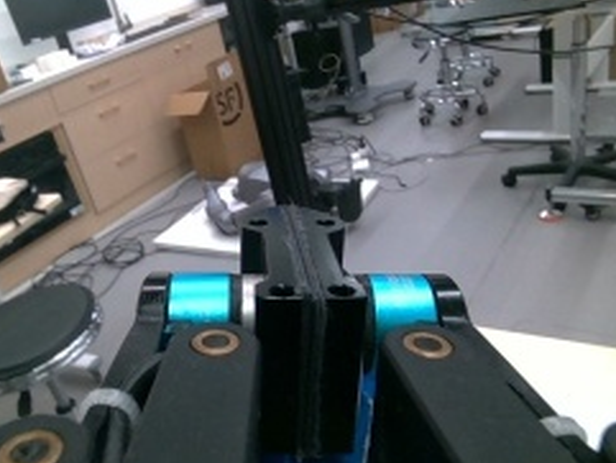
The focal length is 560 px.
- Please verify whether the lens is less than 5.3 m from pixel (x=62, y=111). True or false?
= True
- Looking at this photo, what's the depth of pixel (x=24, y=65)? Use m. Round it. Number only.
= 2.7
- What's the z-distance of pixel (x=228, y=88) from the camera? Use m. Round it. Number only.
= 3.0
